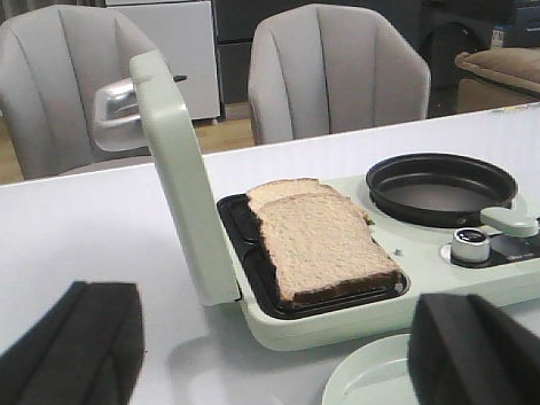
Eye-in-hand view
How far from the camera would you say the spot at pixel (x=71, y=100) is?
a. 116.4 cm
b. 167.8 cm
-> b
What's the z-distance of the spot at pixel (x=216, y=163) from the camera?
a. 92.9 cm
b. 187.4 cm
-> a
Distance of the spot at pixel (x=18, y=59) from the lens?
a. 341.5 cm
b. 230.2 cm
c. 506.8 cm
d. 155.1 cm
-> d
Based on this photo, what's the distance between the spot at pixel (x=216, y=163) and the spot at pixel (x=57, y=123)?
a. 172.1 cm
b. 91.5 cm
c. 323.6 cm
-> b
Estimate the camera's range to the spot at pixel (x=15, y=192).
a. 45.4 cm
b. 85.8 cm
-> b
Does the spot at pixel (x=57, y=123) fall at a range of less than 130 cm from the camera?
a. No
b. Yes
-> a
